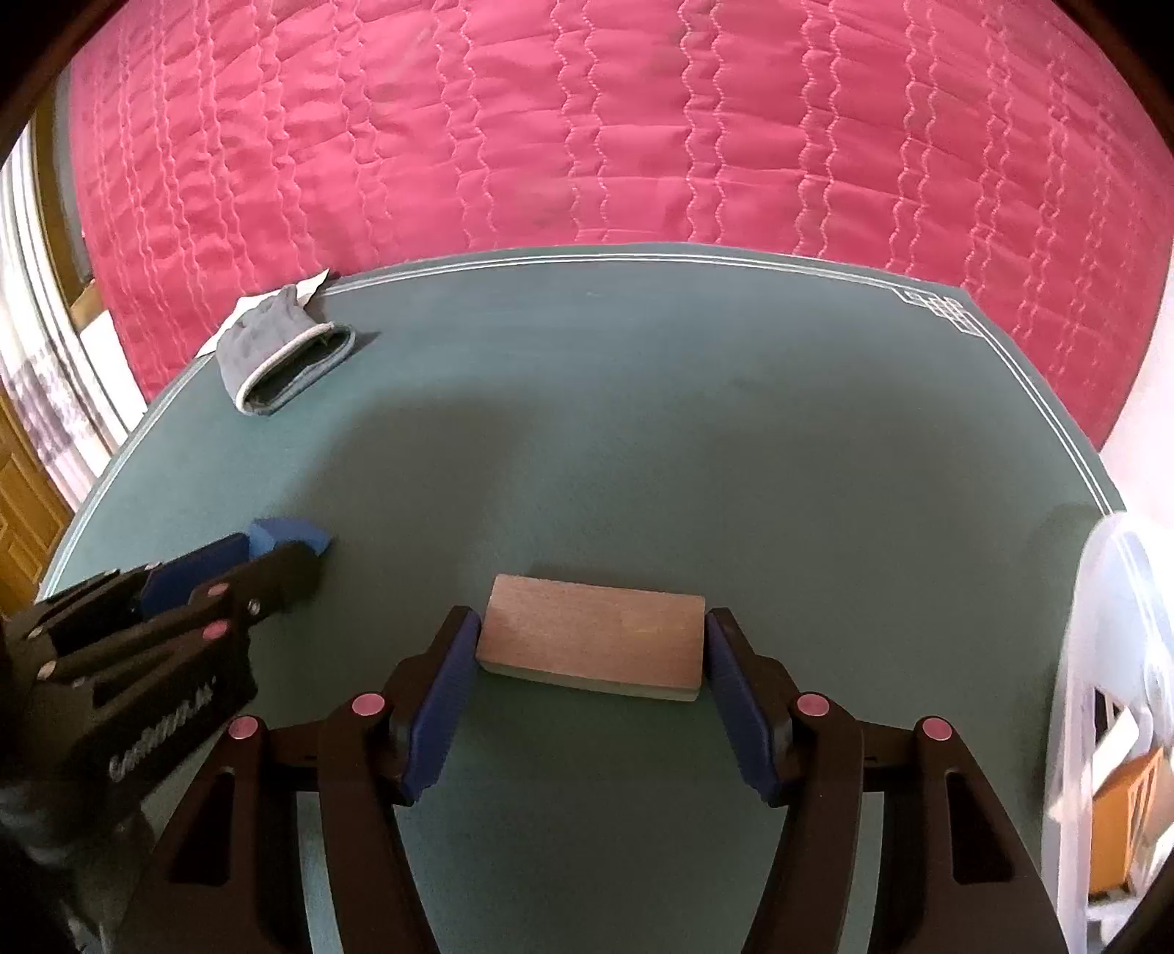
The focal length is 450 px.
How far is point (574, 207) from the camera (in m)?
0.332
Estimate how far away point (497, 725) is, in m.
0.112
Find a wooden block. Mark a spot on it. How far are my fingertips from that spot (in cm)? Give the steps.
Where the fingertips would meet: pixel (591, 621), depth: about 12.9 cm
Wooden block: pixel (564, 634), depth: about 11.6 cm
Forward = object depth - fingertip depth = 11.6 - 12.9 = -1.3 cm
Right of the fingertips: about -0.7 cm
Down from the fingertips: about 0.0 cm
Total distance = sqrt(forward^2 + right^2 + down^2) = sqrt((-1.3)^2 + (-0.7)^2 + 0.0^2) = 1.5 cm
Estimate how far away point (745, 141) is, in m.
0.271
